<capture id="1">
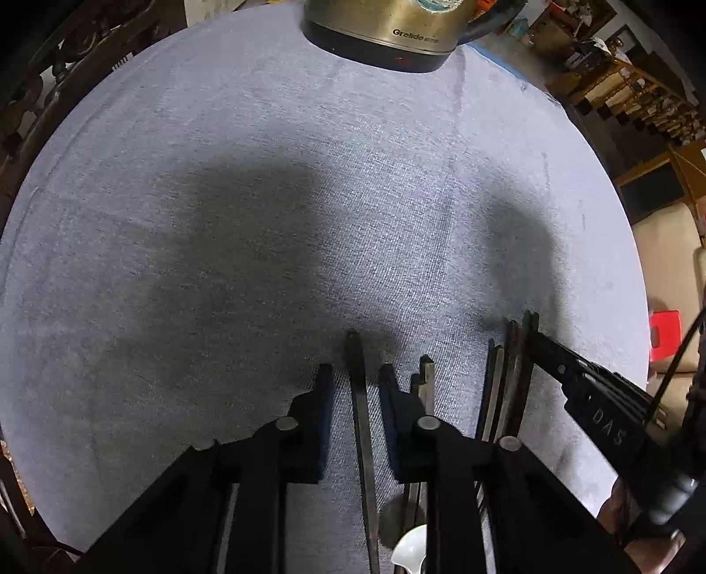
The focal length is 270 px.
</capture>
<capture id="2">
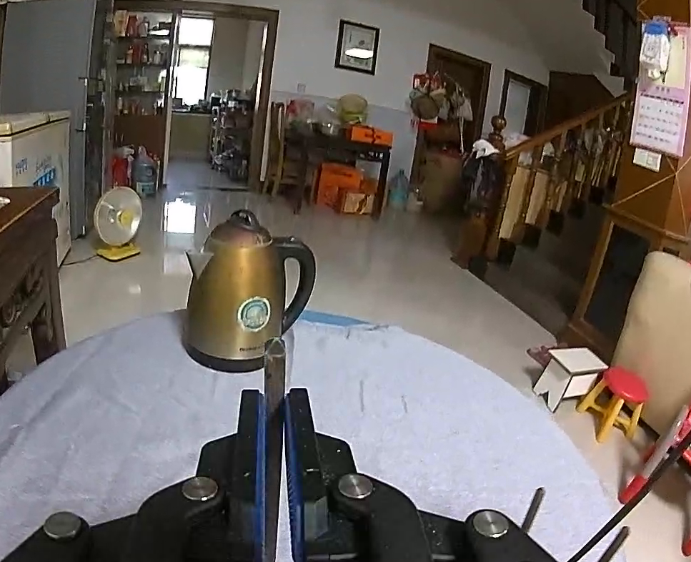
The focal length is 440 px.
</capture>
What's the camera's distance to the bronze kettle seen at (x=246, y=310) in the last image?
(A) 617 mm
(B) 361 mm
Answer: A
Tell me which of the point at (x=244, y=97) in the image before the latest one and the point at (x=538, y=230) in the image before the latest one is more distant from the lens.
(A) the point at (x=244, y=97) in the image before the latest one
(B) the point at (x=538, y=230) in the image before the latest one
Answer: B
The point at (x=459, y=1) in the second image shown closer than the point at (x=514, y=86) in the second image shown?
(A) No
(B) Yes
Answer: B
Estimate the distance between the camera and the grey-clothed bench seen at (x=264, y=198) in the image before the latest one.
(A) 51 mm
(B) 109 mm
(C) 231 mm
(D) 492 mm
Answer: B
